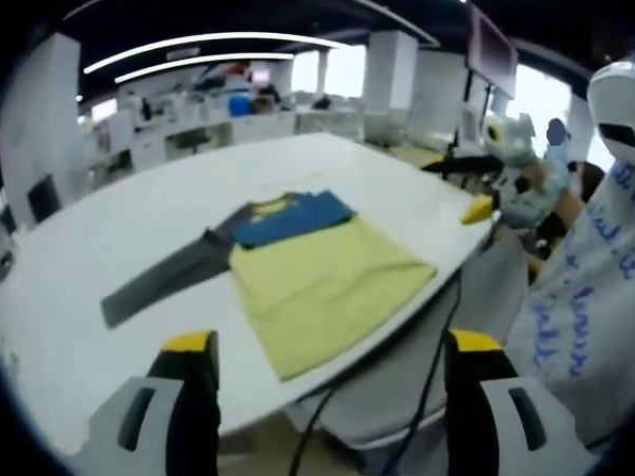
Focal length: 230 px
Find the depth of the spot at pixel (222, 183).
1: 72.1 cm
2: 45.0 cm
1: 72.1 cm
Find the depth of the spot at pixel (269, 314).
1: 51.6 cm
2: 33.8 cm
2: 33.8 cm
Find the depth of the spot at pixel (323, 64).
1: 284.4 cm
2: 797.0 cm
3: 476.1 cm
3: 476.1 cm
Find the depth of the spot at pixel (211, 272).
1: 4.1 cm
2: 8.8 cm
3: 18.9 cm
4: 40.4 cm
4: 40.4 cm
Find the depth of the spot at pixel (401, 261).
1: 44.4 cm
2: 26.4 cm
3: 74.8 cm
1: 44.4 cm
